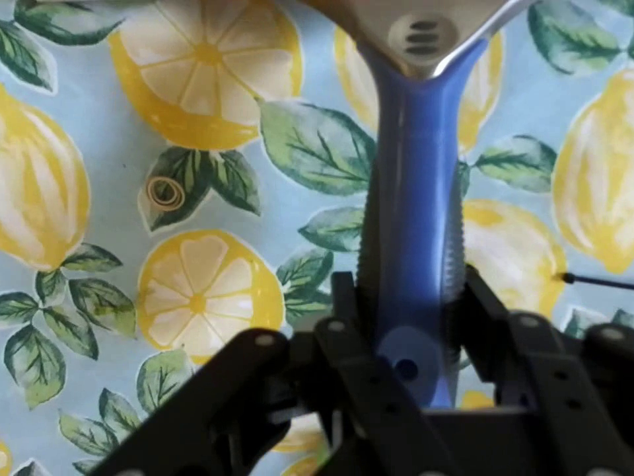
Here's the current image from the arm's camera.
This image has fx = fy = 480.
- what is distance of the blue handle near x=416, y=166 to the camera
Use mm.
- 133 millimeters.
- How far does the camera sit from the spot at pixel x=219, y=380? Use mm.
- 102 millimeters.
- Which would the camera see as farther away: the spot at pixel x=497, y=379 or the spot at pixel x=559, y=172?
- The spot at pixel x=559, y=172.
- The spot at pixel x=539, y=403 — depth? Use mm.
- 89 millimeters.
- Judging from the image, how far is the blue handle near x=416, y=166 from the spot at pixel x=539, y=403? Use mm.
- 68 millimeters.
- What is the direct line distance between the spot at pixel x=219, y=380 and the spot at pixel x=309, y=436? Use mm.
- 193 millimeters.
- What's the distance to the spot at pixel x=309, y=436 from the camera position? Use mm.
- 276 millimeters.
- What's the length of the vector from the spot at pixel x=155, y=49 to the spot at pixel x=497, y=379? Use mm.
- 181 millimeters.
